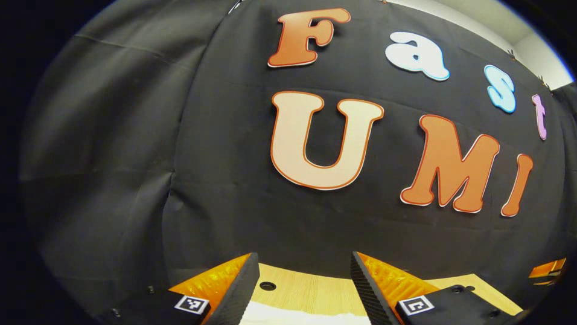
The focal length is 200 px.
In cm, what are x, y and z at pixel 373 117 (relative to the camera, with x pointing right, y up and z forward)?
(26.7, 16.7, 55.9)

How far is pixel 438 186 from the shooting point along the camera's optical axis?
516mm

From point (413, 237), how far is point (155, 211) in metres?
0.984

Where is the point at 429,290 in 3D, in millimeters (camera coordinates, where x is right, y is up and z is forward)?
(74, -78, 60)

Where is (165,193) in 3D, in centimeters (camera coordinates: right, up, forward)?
(-49.0, -12.9, 64.1)

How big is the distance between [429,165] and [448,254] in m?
0.472

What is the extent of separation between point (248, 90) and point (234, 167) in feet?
1.090

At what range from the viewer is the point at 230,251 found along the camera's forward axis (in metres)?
0.722

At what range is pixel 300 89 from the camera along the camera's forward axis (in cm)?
61.9

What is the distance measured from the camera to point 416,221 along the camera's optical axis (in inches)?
21.47

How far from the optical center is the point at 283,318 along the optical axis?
39.2cm

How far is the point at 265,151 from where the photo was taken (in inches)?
26.57

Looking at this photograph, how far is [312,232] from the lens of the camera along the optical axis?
65.1 cm

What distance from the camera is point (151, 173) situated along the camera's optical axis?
0.582 metres

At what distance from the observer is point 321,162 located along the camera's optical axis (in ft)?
2.028

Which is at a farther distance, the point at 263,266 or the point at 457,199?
the point at 263,266

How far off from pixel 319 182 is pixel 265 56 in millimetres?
588

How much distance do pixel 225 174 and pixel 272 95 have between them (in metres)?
0.368

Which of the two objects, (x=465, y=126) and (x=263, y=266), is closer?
(x=465, y=126)

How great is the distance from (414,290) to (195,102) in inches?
31.59
